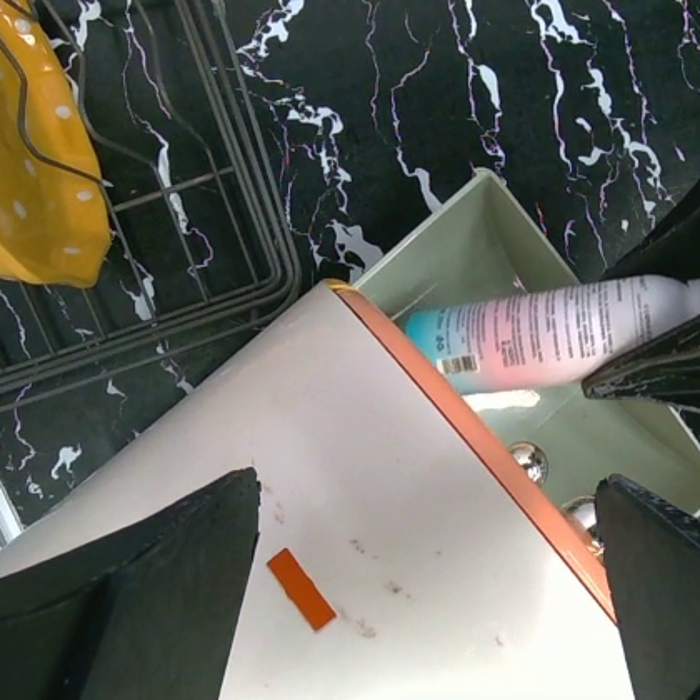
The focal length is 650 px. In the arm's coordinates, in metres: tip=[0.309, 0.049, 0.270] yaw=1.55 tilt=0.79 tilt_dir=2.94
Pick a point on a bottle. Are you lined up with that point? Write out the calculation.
Bottle: at (537, 340)
Where the gripper would land, going straight down: (412, 474)
Offset right in the picture ≈ 0.073 m
Offset up in the picture ≈ 0.038 m
Picture right, in the arm's axes = (cos(yaw), sin(yaw)) = (cos(1.55), sin(1.55)) = (0.021, 1.000)
Picture up, in the arm's axes = (-sin(yaw), cos(yaw)) = (-1.000, 0.021)
Move = offset right × picture right + offset up × picture up = 0.073 × (0.021, 1.000) + 0.038 × (-1.000, 0.021) = (-0.036, 0.074) m
Goal = tip + move = (0.309, 0.049) + (-0.036, 0.074) = (0.273, 0.123) m
Distance to move = √((-0.036)² + 0.074²) = 0.082 m
Lined up (within 0.02 m)? 0.082 ≥ 0.02, so no
